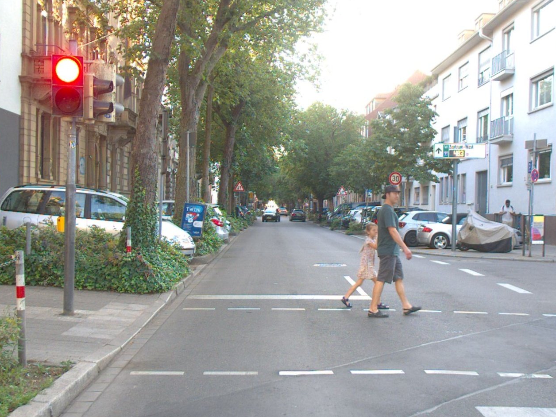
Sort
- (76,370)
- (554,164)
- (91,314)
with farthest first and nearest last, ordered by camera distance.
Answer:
(554,164)
(91,314)
(76,370)

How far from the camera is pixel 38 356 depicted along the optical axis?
666cm

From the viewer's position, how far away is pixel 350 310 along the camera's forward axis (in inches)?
413

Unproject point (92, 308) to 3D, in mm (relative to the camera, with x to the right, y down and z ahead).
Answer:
(-2575, 1325, 9939)

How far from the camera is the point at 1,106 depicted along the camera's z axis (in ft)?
71.6

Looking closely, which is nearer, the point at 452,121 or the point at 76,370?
the point at 76,370

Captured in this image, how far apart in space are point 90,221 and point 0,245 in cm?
377

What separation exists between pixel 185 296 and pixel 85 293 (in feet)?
5.51

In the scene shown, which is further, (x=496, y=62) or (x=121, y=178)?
(x=121, y=178)

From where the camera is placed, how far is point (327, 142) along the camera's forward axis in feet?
211

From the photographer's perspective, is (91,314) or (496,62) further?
(496,62)

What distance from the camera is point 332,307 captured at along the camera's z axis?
10800mm

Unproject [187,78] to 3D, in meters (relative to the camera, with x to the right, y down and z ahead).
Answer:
(-2.61, -3.56, 20.62)

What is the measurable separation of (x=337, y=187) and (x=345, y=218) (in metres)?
17.9

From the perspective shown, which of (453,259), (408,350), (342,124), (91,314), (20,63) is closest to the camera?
(408,350)

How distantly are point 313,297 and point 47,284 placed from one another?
4338 mm

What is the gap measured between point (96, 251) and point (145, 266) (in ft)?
6.94

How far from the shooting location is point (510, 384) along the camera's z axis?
20.4ft

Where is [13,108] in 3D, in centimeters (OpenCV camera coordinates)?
(-839, -303, 2277)

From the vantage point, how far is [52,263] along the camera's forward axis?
11.7 meters

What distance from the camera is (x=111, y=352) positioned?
723cm

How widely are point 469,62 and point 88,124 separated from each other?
3643 cm

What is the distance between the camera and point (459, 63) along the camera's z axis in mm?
44795
